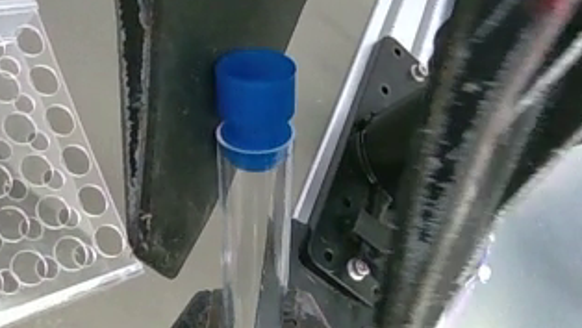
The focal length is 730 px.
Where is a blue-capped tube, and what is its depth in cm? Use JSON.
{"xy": [253, 78], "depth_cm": 11.0}
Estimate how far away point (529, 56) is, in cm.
7.9
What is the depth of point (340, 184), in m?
0.438
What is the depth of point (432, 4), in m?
0.575
